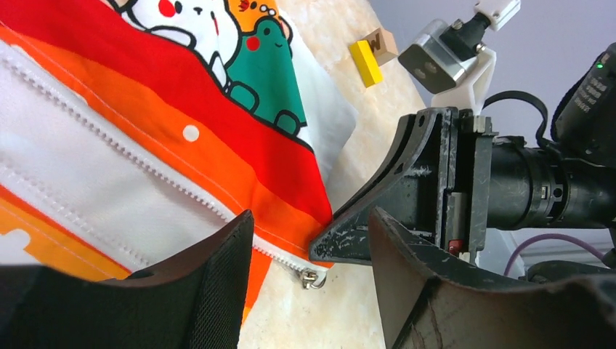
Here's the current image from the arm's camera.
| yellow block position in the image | <365, 62> |
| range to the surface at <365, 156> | 0.315 m. |
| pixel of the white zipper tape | <109, 156> |
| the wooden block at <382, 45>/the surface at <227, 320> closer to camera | The surface at <227, 320>. |
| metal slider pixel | <314, 278> |
